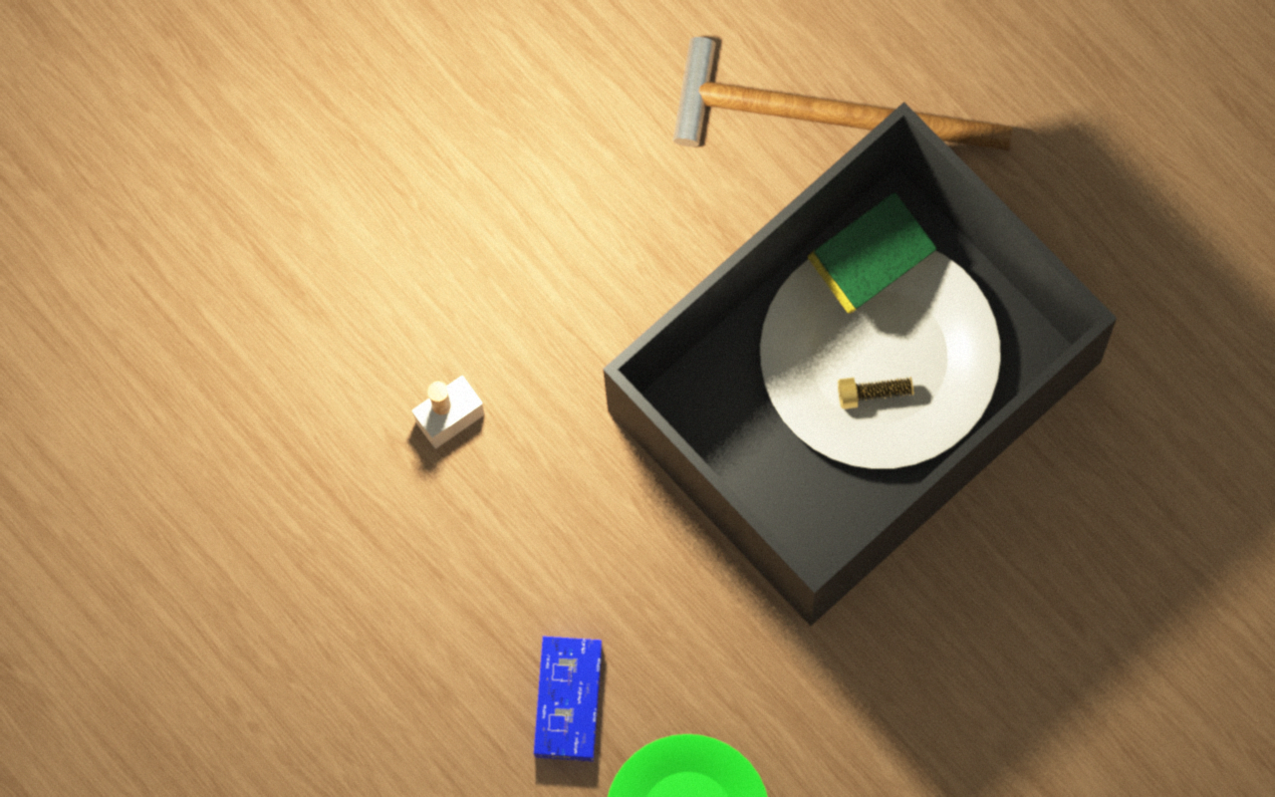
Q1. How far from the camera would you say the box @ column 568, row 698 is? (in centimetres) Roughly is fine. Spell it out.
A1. Four hundred centimetres

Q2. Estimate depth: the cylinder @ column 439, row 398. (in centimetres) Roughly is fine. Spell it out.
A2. Three hundred ninety-nine centimetres

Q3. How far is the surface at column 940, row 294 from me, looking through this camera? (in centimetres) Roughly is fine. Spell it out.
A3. Four hundred ten centimetres

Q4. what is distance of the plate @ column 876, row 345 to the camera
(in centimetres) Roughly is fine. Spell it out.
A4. Four hundred ten centimetres

